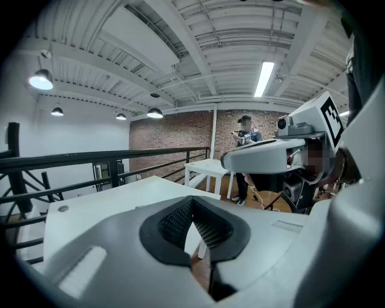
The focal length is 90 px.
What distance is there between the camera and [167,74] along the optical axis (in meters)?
2.03

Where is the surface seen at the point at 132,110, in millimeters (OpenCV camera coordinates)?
(-3755, -2662, 4807)

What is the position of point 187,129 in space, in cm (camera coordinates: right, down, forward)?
(-18.8, -94.9, 365.3)

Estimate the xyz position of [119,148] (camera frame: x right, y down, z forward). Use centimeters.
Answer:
(-445.7, -27.0, 462.5)

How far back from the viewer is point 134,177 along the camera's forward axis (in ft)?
16.79

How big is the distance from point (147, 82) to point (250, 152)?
345.5 cm

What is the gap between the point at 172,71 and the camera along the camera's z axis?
1597 mm

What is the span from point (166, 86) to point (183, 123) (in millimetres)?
1752

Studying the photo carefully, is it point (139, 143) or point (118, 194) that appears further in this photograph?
point (139, 143)

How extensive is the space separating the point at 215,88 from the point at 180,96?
1696 millimetres

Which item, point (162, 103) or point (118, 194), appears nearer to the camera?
point (118, 194)

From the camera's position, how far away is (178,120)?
3.82 m

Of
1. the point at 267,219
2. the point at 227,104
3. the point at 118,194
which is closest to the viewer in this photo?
the point at 267,219

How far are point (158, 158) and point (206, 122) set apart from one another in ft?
9.15

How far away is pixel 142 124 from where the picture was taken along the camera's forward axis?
486.8 cm

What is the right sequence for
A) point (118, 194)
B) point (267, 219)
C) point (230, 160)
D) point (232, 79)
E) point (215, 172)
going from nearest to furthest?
point (267, 219) < point (230, 160) < point (118, 194) < point (215, 172) < point (232, 79)

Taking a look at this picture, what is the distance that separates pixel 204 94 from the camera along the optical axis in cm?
297.3

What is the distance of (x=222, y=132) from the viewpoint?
3088mm

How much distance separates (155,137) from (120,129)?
2.55m

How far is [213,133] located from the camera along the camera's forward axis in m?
3.07

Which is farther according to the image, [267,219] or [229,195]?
[229,195]

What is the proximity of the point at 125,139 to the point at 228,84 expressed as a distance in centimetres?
615.3

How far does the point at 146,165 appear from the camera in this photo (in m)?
4.70
